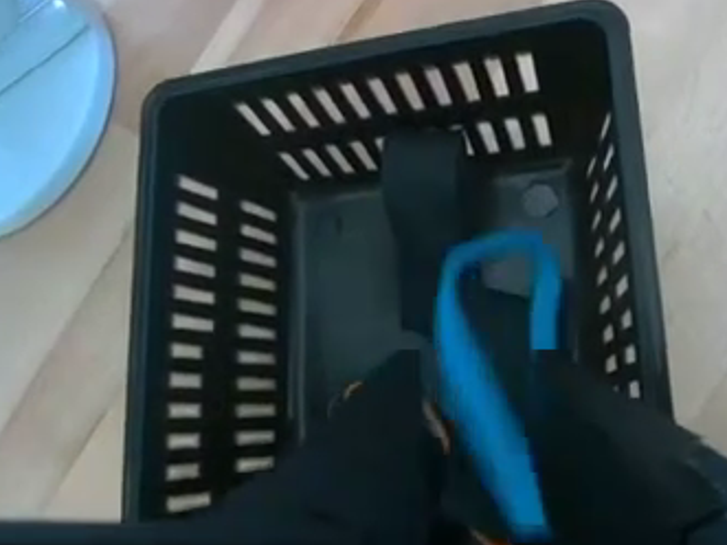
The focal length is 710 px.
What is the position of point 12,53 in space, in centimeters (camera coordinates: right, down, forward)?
(-12.2, -7.6, 25.3)

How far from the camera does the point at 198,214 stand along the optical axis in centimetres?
18.9

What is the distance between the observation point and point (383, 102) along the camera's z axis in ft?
0.588

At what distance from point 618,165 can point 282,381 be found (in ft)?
0.360

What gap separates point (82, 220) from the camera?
0.804ft

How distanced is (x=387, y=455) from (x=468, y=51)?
0.106 metres

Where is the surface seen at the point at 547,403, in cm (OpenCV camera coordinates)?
(2.4, 1.7, 9.2)

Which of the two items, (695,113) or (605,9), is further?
(695,113)

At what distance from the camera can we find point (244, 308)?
0.640 feet

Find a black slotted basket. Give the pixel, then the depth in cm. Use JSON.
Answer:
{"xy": [361, 67], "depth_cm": 15.8}

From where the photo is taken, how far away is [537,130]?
7.20 inches

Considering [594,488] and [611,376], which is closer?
[594,488]

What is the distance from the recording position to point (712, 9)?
18.3 centimetres

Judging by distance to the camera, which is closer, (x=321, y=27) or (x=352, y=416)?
(x=352, y=416)

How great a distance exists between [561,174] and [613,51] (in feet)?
0.178

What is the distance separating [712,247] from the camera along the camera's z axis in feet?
0.567

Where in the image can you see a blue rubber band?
(471, 352)

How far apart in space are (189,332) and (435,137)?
0.249 feet

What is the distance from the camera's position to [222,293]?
0.186m
